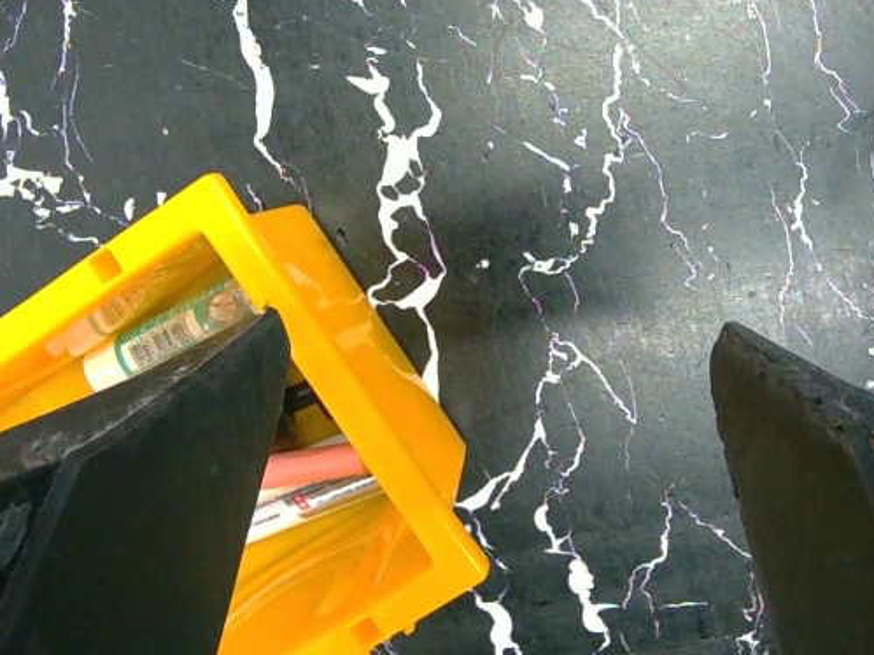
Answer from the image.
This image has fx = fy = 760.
The yellow bin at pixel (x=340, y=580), left or right of the fingertips, and how much in cm? Number only. Use signs: + is right.
Answer: -4.3
Please report the distance between the lens and the yellow bin. Measure in cm. Number only.
Answer: 20.9
